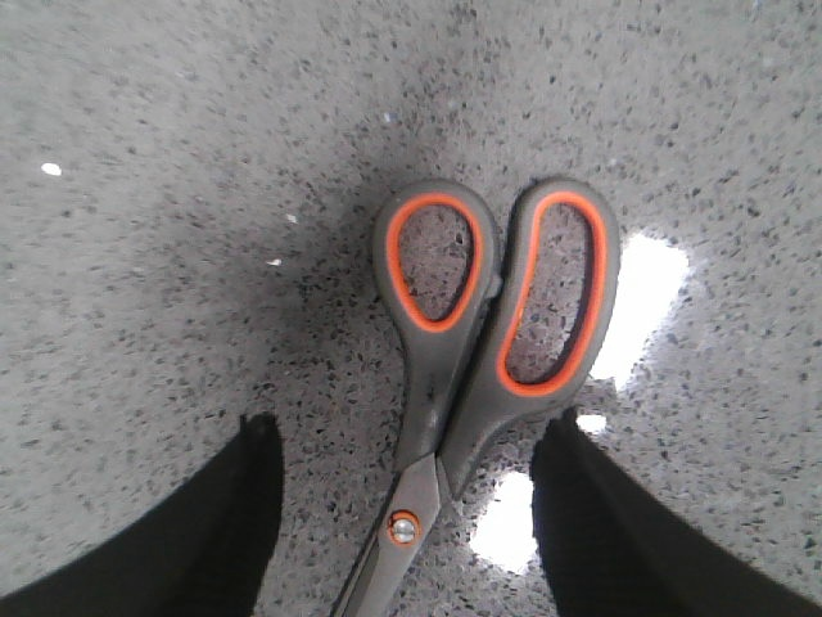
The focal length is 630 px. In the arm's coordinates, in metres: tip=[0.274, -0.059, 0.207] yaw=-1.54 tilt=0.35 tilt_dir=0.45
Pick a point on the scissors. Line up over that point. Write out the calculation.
Scissors: at (495, 302)
Where the gripper would land: (442, 378)
Gap right in the picture ≈ 0.016 m
Gap up in the picture ≈ 0.024 m
Picture right, in the arm's axes = (cos(yaw), sin(yaw)) = (cos(-1.54), sin(-1.54)) = (0.031, -1.000)
Picture up, in the arm's axes = (-sin(yaw), cos(yaw)) = (1.000, 0.031)
Move = gap right * picture right + gap up * picture up = 0.016 * (0.031, -1.000) + 0.024 * (1.000, 0.031) = (0.024, -0.015) m
New position = tip + move = (0.274, -0.059) + (0.024, -0.015) = (0.298, -0.074) m
Length of the move = sqrt(0.024^2 + (-0.015)^2) = 0.028 m
Already lined up (within 0.02 m)? 0.028 >= 0.02, so no
